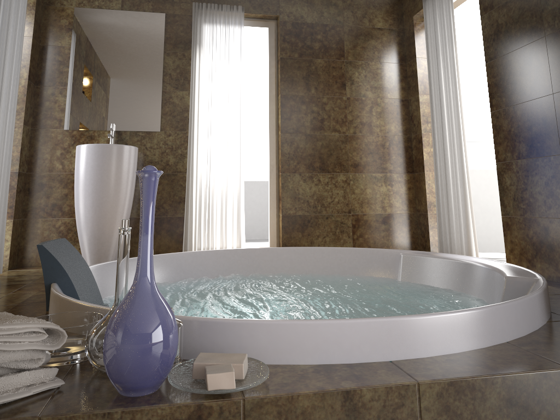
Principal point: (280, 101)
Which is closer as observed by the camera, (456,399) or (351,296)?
(456,399)

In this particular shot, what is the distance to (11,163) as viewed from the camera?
3573mm

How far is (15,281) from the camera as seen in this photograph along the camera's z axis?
9.62 ft

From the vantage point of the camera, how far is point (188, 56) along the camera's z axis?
13.9 feet

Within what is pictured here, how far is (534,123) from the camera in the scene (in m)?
2.93

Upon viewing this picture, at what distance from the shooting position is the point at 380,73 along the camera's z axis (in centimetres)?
457

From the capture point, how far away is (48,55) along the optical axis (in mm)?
3987

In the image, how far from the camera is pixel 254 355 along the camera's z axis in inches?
39.8

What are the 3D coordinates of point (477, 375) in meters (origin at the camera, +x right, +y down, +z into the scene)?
(0.39, 0.54, 0.93)

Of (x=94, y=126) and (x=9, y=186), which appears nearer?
(x=9, y=186)

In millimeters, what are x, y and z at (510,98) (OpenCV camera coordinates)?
(1533, -21, 3144)

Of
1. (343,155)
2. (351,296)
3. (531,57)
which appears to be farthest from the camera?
(343,155)

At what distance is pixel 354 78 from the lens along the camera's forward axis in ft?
14.8

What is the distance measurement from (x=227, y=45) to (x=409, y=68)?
5.78ft

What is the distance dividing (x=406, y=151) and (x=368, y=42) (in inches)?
43.3

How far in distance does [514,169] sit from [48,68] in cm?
365

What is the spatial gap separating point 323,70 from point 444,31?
1.13m

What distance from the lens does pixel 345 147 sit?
434cm

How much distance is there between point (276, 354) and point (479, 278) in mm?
1261

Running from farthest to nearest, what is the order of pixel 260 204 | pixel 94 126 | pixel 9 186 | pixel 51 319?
1. pixel 260 204
2. pixel 94 126
3. pixel 9 186
4. pixel 51 319

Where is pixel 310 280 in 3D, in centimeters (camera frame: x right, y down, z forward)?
(15, 88, 233)

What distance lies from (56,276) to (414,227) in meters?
3.43

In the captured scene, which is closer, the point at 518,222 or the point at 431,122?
the point at 518,222
